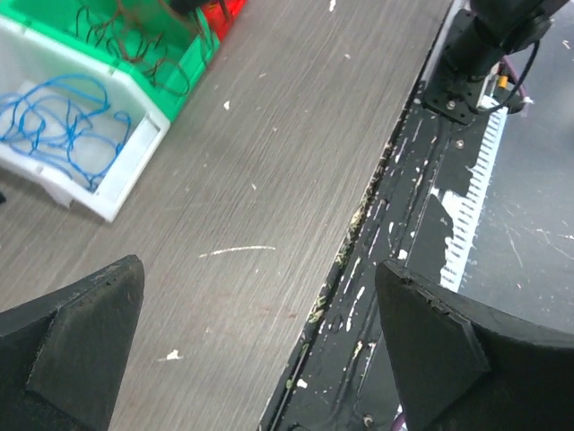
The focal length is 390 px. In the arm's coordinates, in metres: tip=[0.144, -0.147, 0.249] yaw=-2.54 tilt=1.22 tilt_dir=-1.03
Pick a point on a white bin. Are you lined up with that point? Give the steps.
White bin: at (4, 58)
Spot straight below the gripper: (217, 320)
Gap right in the image ≈ -0.219 m
Gap up in the image ≈ 0.235 m
Image right, in the arm's axes = (cos(yaw), sin(yaw)) = (cos(-2.54), sin(-2.54)) = (-0.824, -0.566)
Image up, in the arm's axes = (-sin(yaw), cos(yaw)) = (0.566, -0.824)
Move = gap right * image right + gap up * image up = -0.219 * (-0.824, -0.566) + 0.235 * (0.566, -0.824) = (0.313, -0.070) m
Goal = tip + move = (0.144, -0.147) + (0.313, -0.070) = (0.457, -0.217) m
Distance to move = sqrt(0.313^2 + (-0.070)^2) = 0.321 m
Lined up (within 0.02 m)? 0.321 >= 0.02, so no
